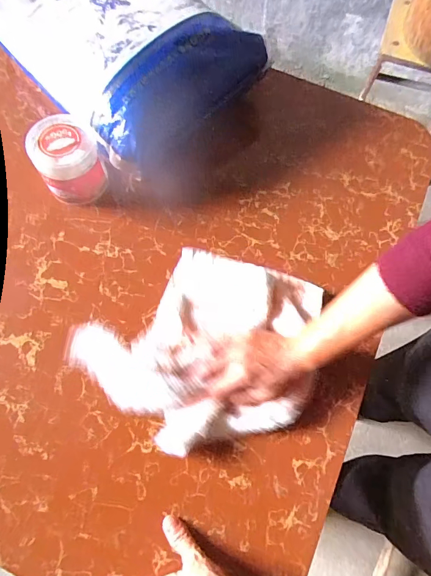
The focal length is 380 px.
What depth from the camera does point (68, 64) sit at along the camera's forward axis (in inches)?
20.29

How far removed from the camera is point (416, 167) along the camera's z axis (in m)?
0.59

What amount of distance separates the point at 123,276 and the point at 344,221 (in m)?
0.33

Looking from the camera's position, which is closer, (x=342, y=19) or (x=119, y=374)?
(x=119, y=374)

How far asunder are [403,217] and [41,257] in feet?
1.73

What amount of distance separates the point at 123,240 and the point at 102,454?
277mm

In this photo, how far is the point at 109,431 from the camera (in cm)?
44.5

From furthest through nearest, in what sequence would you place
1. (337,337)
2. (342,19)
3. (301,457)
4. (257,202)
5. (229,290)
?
(342,19), (257,202), (229,290), (301,457), (337,337)

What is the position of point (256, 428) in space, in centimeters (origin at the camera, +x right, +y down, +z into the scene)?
(4.8, 16.3, 43.7)

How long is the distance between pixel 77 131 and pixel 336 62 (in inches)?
47.32

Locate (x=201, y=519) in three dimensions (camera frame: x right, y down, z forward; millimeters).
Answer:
(-16, 256, 415)

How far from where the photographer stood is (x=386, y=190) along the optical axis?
57.7 cm

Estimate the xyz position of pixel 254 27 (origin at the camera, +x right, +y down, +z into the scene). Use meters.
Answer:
(0.135, -0.906, 1.308)

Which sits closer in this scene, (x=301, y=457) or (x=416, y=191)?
(x=301, y=457)

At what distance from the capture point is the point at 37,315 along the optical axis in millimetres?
493

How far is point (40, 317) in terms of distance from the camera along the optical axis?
1.612 ft

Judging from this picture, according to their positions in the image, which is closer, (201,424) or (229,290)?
(201,424)

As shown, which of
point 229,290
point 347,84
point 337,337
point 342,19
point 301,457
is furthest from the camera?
point 347,84

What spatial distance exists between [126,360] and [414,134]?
1.887ft

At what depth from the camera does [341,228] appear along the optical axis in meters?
0.55

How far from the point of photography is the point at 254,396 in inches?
17.19

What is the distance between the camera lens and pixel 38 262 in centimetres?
51.7

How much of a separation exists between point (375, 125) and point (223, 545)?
0.64 meters
